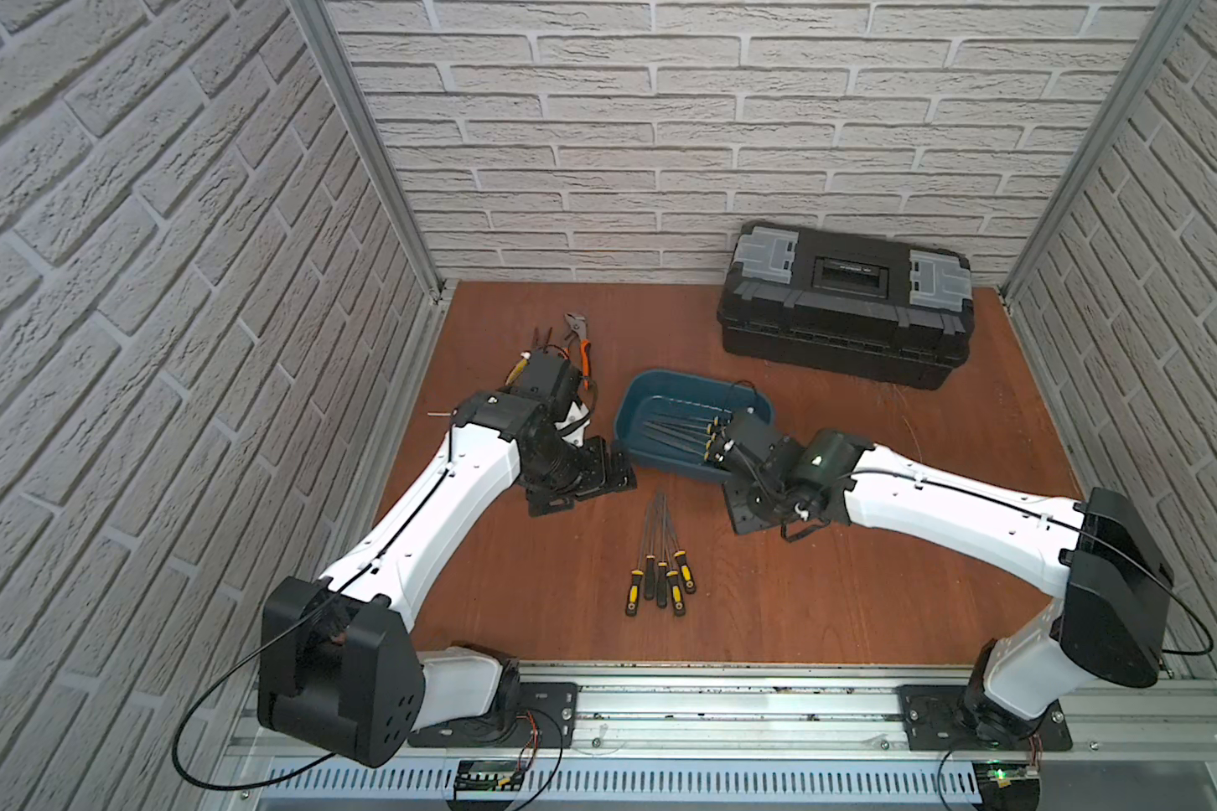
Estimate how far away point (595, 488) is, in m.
0.714
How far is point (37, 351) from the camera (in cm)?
50.4
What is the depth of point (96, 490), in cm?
55.8
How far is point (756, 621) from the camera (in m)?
0.832
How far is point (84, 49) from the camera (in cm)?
53.8
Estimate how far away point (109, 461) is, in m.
0.569
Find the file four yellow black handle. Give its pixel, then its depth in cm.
(678, 599), 83.7 cm
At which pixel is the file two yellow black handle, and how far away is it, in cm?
(649, 562), 87.2 cm
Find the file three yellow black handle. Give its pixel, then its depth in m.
(661, 570), 0.867 m
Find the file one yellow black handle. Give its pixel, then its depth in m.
(632, 607), 0.831 m
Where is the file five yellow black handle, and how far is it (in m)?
(686, 578), 0.856 m
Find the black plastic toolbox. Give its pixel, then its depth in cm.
(859, 307), 97.2 cm
